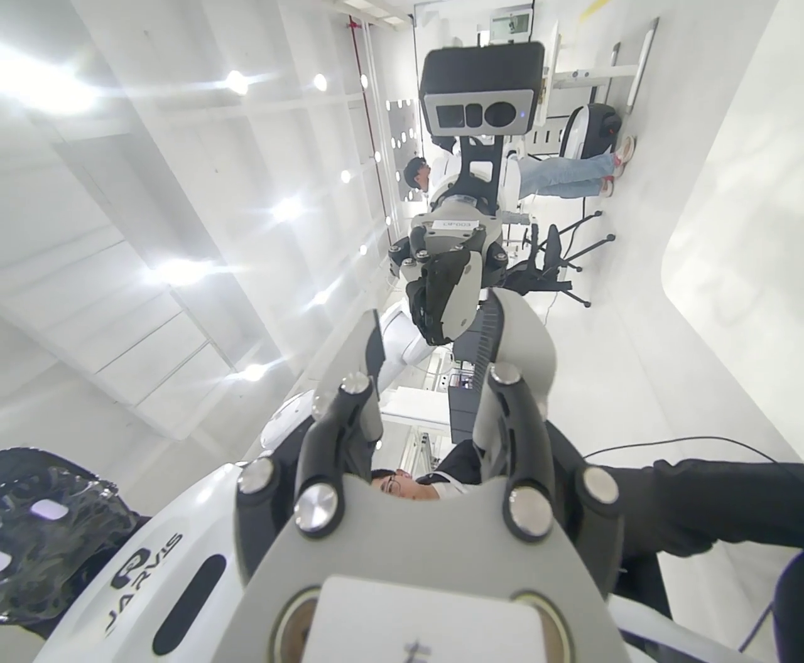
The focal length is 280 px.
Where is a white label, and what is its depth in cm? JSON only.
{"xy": [364, 620], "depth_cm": 4.4}
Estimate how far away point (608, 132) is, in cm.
222.3
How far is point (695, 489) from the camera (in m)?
0.527
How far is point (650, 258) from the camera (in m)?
1.646
